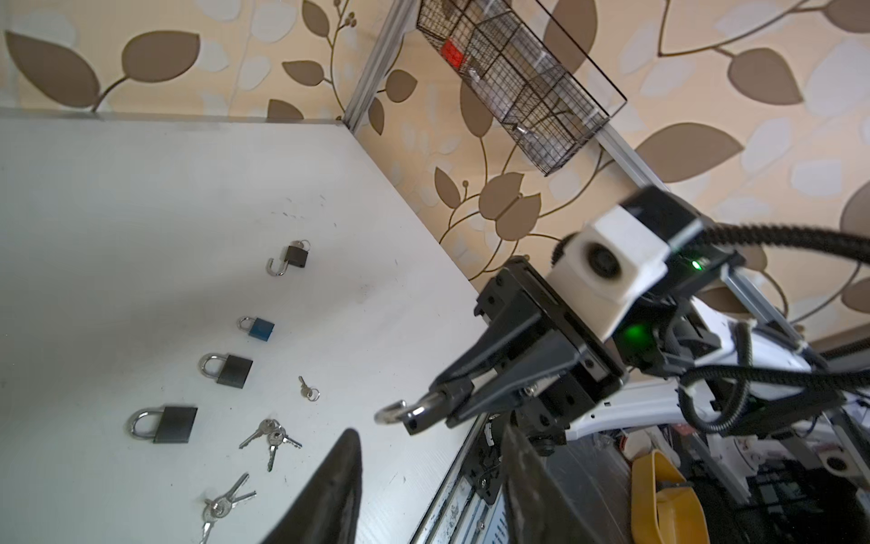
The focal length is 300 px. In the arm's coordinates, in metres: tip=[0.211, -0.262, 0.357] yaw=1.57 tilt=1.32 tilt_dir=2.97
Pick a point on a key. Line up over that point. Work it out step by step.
Key: at (270, 425)
Going straight down, the gripper lands: below the picture
Error right in the picture: about -0.002 m
Error up in the picture: about 0.110 m
Picture right, in the arm's axes = (cos(yaw), sin(yaw)) = (cos(1.57), sin(1.57)) = (0.001, 1.000)
Picture up, in the arm's axes = (-sin(yaw), cos(yaw)) = (-1.000, 0.001)
Move = error right * picture right + error up * picture up = -0.002 * (0.001, 1.000) + 0.110 * (-1.000, 0.001) = (-0.110, -0.002) m
New position = tip + move = (0.211, -0.262) + (-0.110, -0.002) = (0.101, -0.264) m
Distance to move = sqrt((-0.110)^2 + (-0.002)^2) = 0.110 m
Lined up to begin with (within 0.02 m)? 0.110 >= 0.02, so no
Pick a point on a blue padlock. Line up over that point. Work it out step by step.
Blue padlock: at (261, 327)
Going straight down, the gripper lands: below the picture
Error right in the picture: about -0.056 m
Error up in the picture: about 0.214 m
Picture right, in the arm's axes = (cos(yaw), sin(yaw)) = (cos(1.57), sin(1.57)) = (0.001, 1.000)
Picture up, in the arm's axes = (-sin(yaw), cos(yaw)) = (-1.000, 0.001)
Move = error right * picture right + error up * picture up = -0.056 * (0.001, 1.000) + 0.214 * (-1.000, 0.001) = (-0.214, -0.056) m
New position = tip + move = (0.211, -0.262) + (-0.214, -0.056) = (-0.003, -0.318) m
Distance to move = sqrt((-0.214)^2 + (-0.056)^2) = 0.221 m
Lined up to begin with (within 0.02 m)? 0.221 >= 0.02, so no
